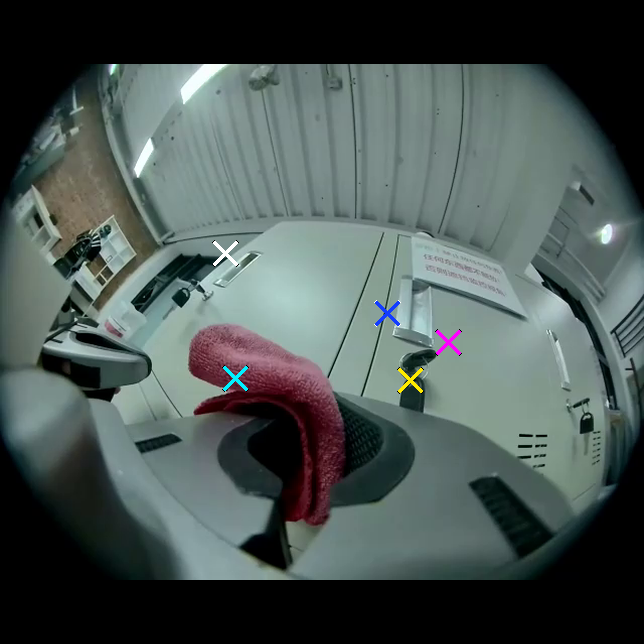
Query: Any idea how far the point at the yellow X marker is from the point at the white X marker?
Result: About 253.3 centimetres
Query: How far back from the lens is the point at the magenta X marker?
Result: About 12.9 centimetres
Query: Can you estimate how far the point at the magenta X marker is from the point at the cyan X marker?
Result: About 18.1 centimetres
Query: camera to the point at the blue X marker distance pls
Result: About 16.0 centimetres
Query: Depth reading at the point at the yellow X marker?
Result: About 11.1 centimetres
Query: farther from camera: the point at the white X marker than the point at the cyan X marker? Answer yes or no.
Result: Yes
